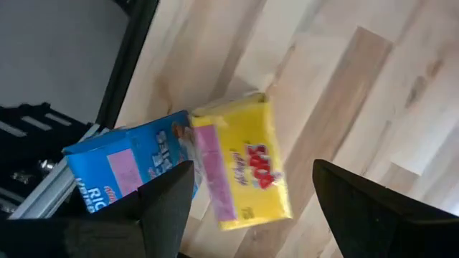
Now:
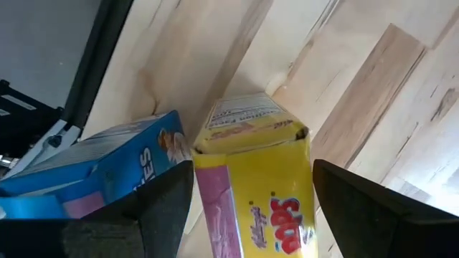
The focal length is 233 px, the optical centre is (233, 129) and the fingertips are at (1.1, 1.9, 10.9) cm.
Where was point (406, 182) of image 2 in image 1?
[393, 163]
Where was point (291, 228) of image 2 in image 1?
[263, 169]
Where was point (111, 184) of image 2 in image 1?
[137, 146]
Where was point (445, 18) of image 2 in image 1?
[405, 16]
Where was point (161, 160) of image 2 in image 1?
[174, 143]
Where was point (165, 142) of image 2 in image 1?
[177, 132]
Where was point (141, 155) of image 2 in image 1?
[158, 135]
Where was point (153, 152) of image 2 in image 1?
[167, 135]
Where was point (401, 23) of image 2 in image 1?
[367, 24]
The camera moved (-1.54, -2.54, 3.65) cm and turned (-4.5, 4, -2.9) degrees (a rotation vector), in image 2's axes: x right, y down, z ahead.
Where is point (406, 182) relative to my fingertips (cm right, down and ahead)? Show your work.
Same point in image 1: (393, 163)
Lens distortion: small
With the camera's turn undone = (393, 163) rotated by (4.5, -4, 2.9) degrees = (367, 151)
Disparity in x = 367 - 406 = -39 px
Pixels from centre = 367 - 233 = 134 px
Depth = (focal length * move right - pixels from centre * move ahead) / disparity = (233 * (-1.54) - 134 * 3.65) / (-39) = (-358.82 - 489.1) / (-39) = -847.92 / (-39) = 21.7 cm
Right of the camera ~ 16.3 cm
Down from the camera ~ 5.0 cm
From the fingertips = (right, down, depth) - fingertips = (16.3, 5.0, 21.7) - (1.1, 1.9, 10.9) = (15.2, 3.1, 10.8) cm
Between the fingers? no
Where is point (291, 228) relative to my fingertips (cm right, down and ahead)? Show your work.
Same point in image 1: (263, 169)
Lens distortion: small
With the camera's turn undone = (263, 169) rotated by (4.5, -4, 2.9) degrees = (245, 151)
Disparity in y = 151 - 228 = -77 px
Pixels from centre = 151 - 129 = 22 px
Depth = (focal length * move down - pixels from centre * move ahead) / disparity = (233 * (-2.54) - 22 * 3.65) / (-77) = (-591.82 - 80.3) / (-77) = -672.12 / (-77) = 8.7 cm
Right of the camera = (x - centre x) * depth / focal length = (291 - 233) * 8.7 / 233 = 2.2 cm
Down from the camera = (y - centre y) * depth / focal length = (228 - 129) * 8.7 / 233 = 3.7 cm
From the fingertips = (right, down, depth) - fingertips = (2.2, 3.7, 8.7) - (1.1, 1.9, 10.9) = (1.1, 1.8, -2.2) cm
Between the fingers? maybe
